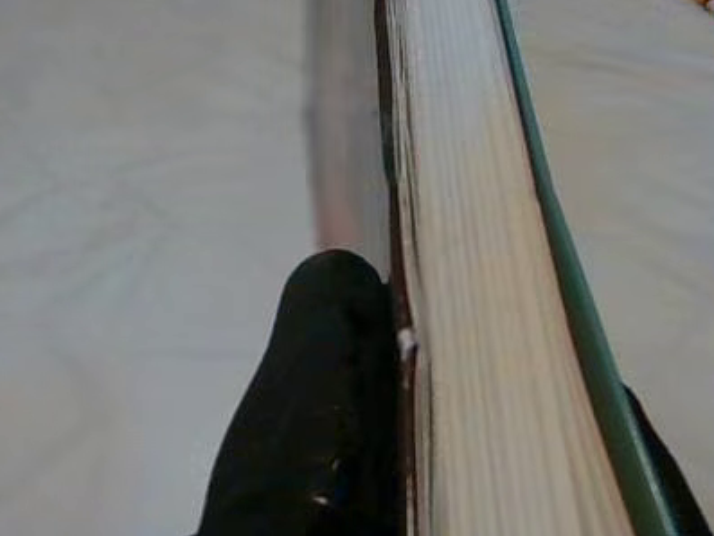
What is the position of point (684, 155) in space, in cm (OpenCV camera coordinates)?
(20.8, -7.1, 45.3)

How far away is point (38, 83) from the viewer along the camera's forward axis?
23.54 inches

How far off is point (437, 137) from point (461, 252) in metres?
0.01

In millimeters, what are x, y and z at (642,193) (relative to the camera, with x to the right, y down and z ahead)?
(170, -45, 427)

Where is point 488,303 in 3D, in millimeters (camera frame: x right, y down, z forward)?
(13, 3, 71)

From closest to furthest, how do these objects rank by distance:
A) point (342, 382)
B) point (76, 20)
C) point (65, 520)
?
point (342, 382)
point (65, 520)
point (76, 20)

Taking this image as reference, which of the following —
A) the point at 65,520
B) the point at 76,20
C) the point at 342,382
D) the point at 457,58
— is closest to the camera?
the point at 342,382

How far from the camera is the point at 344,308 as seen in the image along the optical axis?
0.253 ft

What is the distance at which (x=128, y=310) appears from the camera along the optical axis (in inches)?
14.83

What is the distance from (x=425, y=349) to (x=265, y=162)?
423 millimetres

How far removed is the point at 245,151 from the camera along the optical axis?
0.49m

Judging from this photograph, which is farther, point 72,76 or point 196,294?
point 72,76

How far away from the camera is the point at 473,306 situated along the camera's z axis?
70 mm

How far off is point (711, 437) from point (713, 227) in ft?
0.46

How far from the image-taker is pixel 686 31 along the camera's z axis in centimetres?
58.0

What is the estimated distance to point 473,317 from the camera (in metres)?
0.07

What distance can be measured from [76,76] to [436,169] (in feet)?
1.97

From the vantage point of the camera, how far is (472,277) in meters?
0.07

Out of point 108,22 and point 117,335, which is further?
point 108,22

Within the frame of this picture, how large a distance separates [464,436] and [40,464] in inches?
11.59

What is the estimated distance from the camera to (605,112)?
0.50 m

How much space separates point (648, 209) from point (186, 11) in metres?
0.49

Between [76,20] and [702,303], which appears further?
[76,20]
